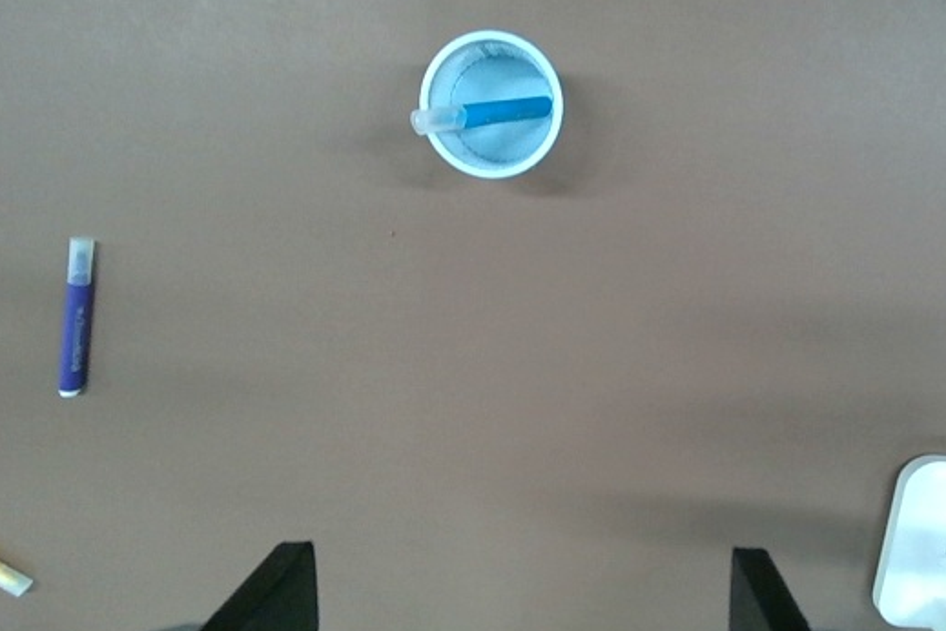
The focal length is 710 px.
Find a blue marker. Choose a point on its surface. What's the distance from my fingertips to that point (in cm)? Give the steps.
Where the fingertips would meet: pixel (530, 564), depth ≈ 16.4 cm
Blue marker: pixel (81, 276), depth ≈ 54.8 cm
Forward = object depth - fingertip depth = 54.8 - 16.4 = 38.4 cm
Right of the fingertips ≈ -37.8 cm
Down from the fingertips ≈ -8.4 cm
Total distance = √(forward² + right² + down²) = √(38.4² + (-37.8)² + (-8.4)²) = 54.5 cm
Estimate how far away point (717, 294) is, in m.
0.58
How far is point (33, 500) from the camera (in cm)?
60.2
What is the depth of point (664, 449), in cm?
61.0
